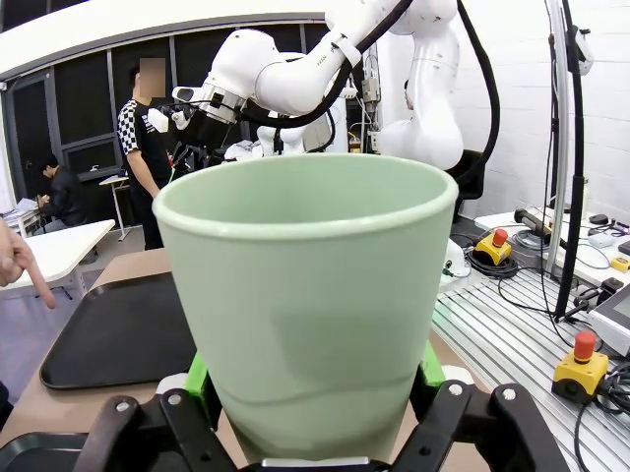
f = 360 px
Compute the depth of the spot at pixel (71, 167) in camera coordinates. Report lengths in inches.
Depth: 157.9 inches.
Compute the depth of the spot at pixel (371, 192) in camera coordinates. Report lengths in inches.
Depth: 5.2 inches.
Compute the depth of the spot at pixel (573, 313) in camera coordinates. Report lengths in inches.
Depth: 23.9 inches.
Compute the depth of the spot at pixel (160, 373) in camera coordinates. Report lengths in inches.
Depth: 16.2 inches.
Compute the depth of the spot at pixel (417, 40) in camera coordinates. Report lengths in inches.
Depth: 27.7 inches.
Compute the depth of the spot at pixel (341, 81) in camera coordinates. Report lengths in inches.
Depth: 23.2 inches.
